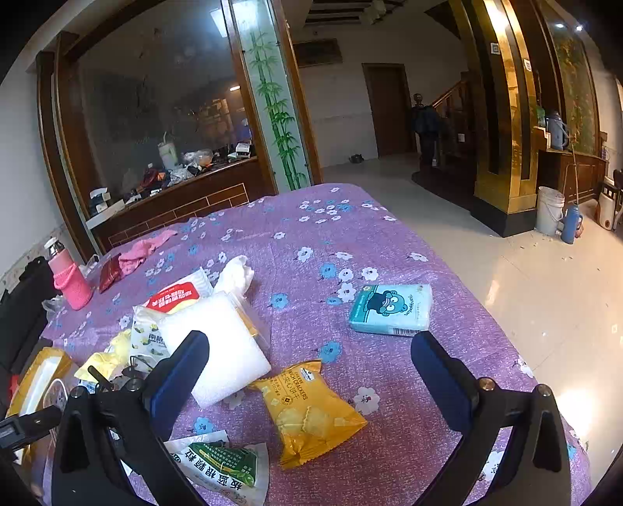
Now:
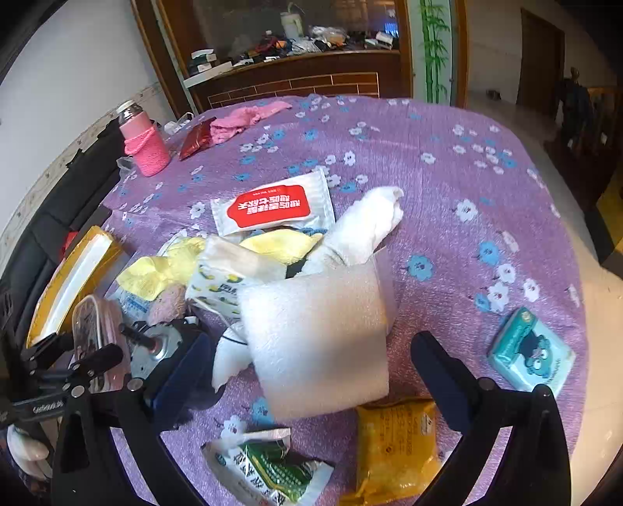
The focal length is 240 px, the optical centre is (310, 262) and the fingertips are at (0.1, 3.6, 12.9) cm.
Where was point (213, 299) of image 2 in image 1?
[146, 355]
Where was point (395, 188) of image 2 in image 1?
[244, 258]
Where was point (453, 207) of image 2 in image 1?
[295, 256]
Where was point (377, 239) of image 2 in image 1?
[239, 290]
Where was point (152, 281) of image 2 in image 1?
[103, 369]
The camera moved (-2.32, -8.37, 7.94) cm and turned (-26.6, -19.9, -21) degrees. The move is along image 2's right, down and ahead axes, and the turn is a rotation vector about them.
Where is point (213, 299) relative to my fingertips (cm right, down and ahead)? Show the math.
In image 1: (146, 355)
Lens distortion: too large to triangulate
Estimated depth ~ 15.1 cm
Right of the camera ~ -6.6 cm
Down from the camera ~ 2.5 cm
Offset = (right, down, depth) - fingertips = (-6.6, 2.5, 15.1) - (0.1, 3.6, 12.9) = (-6.7, -1.1, 2.2) cm
Would closing now pinch that exact spot? no
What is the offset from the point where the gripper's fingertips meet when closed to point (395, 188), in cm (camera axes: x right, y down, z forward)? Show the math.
In image 1: (244, 258)
Lens distortion: too large to triangulate
Estimated depth ~ 16.2 cm
Right of the camera ~ 6.2 cm
Down from the camera ~ -5.3 cm
Offset = (right, down, depth) - fingertips = (6.2, -5.3, 16.2) - (0.1, 3.6, 12.9) = (6.1, -8.9, 3.3) cm
Would closing now pinch that exact spot? no
